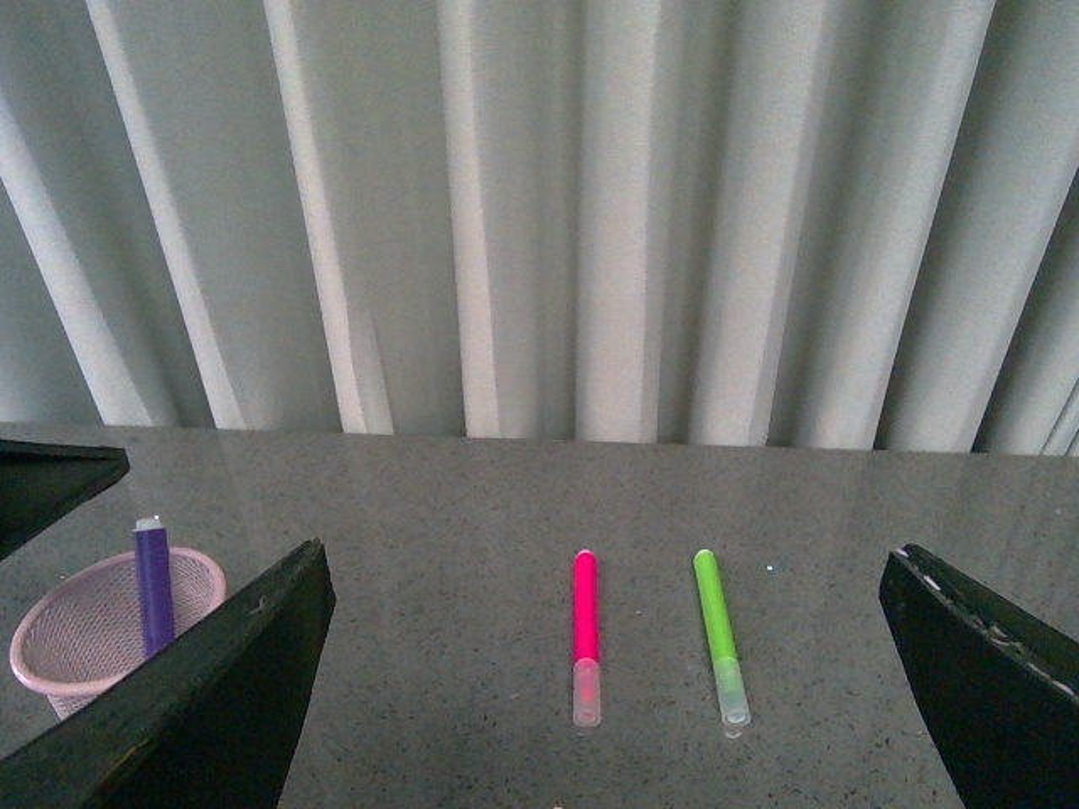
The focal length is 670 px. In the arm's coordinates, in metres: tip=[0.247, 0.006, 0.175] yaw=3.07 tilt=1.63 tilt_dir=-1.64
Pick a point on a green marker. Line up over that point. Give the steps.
Green marker: at (713, 605)
Where the gripper would land: below the image
Offset right in the image ~ 0.099 m
Offset up in the image ~ 0.259 m
Image right, in the arm's axes = (cos(yaw), sin(yaw)) = (cos(3.07), sin(3.07)) = (-0.997, 0.072)
Image up, in the arm's axes = (-sin(yaw), cos(yaw)) = (-0.072, -0.997)
Move = offset right * image right + offset up * image up = 0.099 * (-0.997, 0.072) + 0.259 * (-0.072, -0.997) = (-0.117, -0.251) m
Goal = tip + move = (0.247, 0.006) + (-0.117, -0.251) = (0.130, -0.245) m
Distance to move = sqrt((-0.117)**2 + (-0.251)**2) = 0.277 m
Lined up already (within 0.02 m)? 0.277 >= 0.02, so no
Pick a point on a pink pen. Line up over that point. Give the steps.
Pink pen: at (585, 568)
Where the gripper would land: below the image
Offset right in the image ~ 0.016 m
Offset up in the image ~ 0.295 m
Image right, in the arm's axes = (cos(yaw), sin(yaw)) = (cos(3.07), sin(3.07)) = (-0.997, 0.072)
Image up, in the arm's axes = (-sin(yaw), cos(yaw)) = (-0.072, -0.997)
Move = offset right * image right + offset up * image up = 0.016 * (-0.997, 0.072) + 0.295 * (-0.072, -0.997) = (-0.037, -0.293) m
Goal = tip + move = (0.247, 0.006) + (-0.037, -0.293) = (0.210, -0.287) m
Distance to move = sqrt((-0.037)**2 + (-0.293)**2) = 0.295 m
Lined up already (within 0.02 m)? 0.295 >= 0.02, so no
